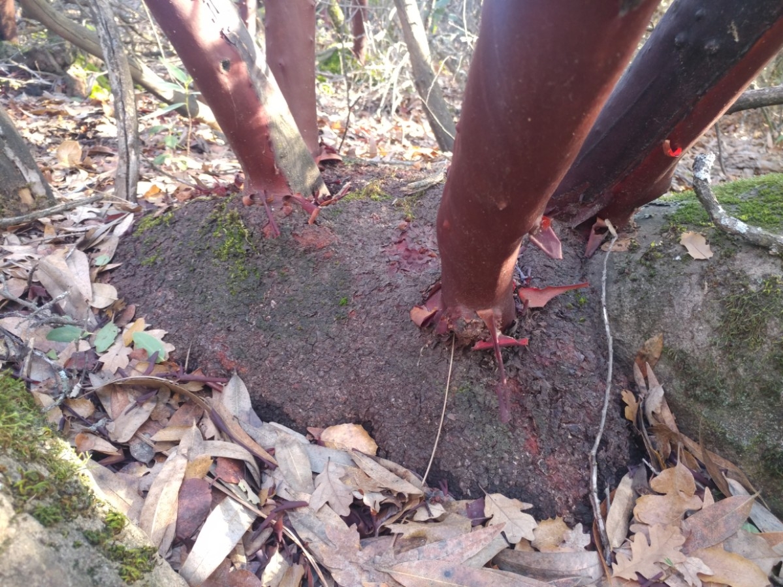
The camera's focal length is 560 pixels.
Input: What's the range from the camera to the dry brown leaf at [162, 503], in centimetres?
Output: 49.6cm
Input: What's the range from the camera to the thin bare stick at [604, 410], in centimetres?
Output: 54.6cm
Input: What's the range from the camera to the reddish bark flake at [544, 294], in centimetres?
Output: 55.6cm
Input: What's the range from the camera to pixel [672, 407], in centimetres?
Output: 56.8cm
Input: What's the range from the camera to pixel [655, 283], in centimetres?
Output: 58.4cm
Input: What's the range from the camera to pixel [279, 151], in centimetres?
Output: 65.5cm
